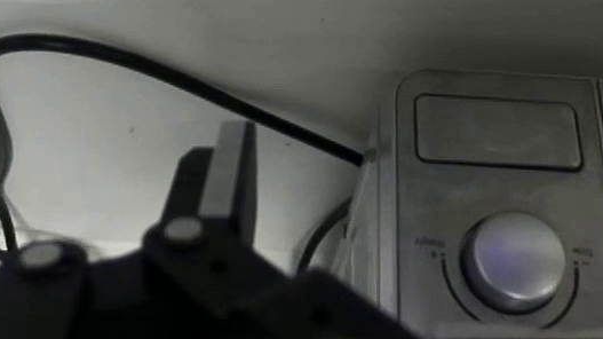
Q: In the robot's view, is the silver round knob located at (514, 263) narrower than 8 centimetres?
a: Yes
b: No
A: a
Q: For the grey microwave located at (491, 131) to reach the silver round knob located at (514, 263), which vertical direction in the image does it need to move?
a: down
b: up
A: a
